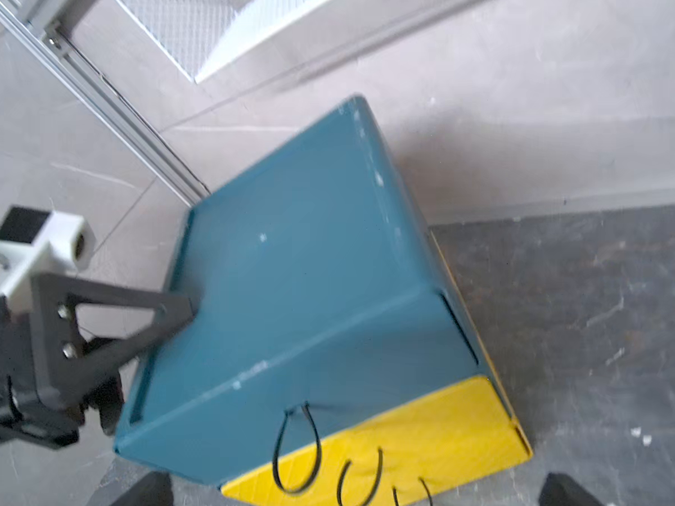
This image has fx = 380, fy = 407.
**Question:** I want to know how far the surface at x=342, y=402 is from the camera. Round it.
**Answer:** 0.19 m

**Question:** I'd like to know the distance between the surface at x=26, y=141 and the surface at x=342, y=402. Round it.
**Answer:** 0.62 m

**Question:** how far away is the surface at x=26, y=141 from the camera in this shot
Round it.
**Answer:** 0.57 m

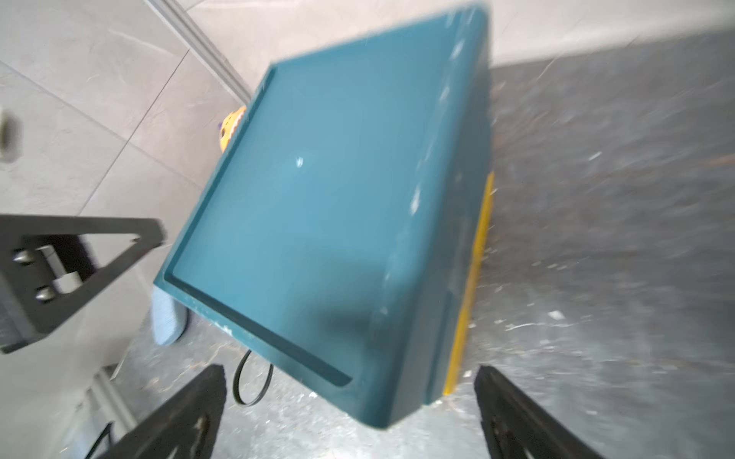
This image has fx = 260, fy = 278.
**Question:** I want to know how far the surface at x=530, y=297 is from the camera. Round it.
**Answer:** 0.27 m

**Question:** I'd like to know the distance between the surface at x=157, y=202 and the surface at x=248, y=18. Round it.
**Answer:** 0.44 m

**Question:** how far away is the surface at x=126, y=266 from the camera in this shot
Round it.
**Answer:** 0.17 m

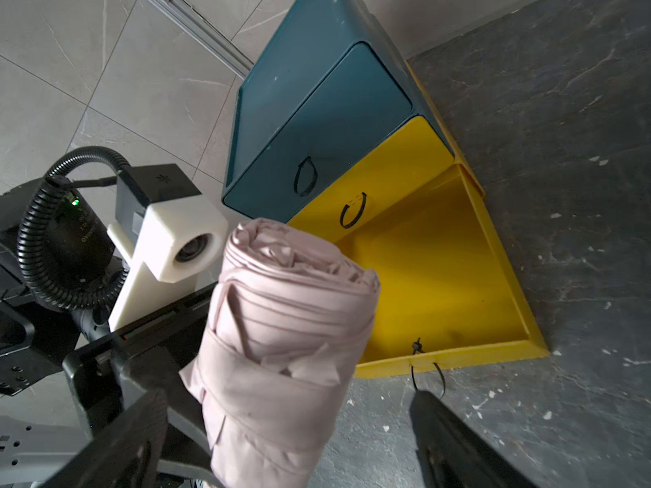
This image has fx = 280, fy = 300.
**Question:** I want to know how far the surface at x=212, y=334 is from the camera. Round it.
**Answer:** 0.09 m

**Question:** I'd like to know the distance between the surface at x=20, y=266 and the surface at x=212, y=334. Round it.
**Answer:** 0.12 m

**Question:** how far away is the surface at x=201, y=147 from the camera in this shot
Round it.
**Answer:** 0.69 m

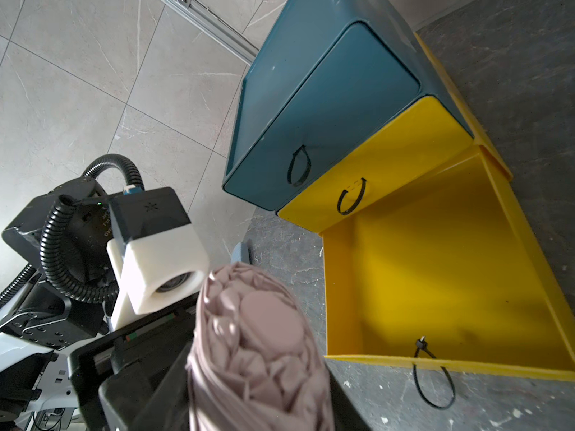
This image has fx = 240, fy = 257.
**Question:** I want to know how far the surface at x=250, y=89 is from the camera. Round it.
**Answer:** 0.31 m

**Question:** I'd like to know the distance between the surface at x=222, y=271 and the surface at x=309, y=106. Round it.
**Answer:** 0.15 m

**Question:** how far away is the surface at x=204, y=119 from the camera in this shot
Round it.
**Answer:** 0.69 m

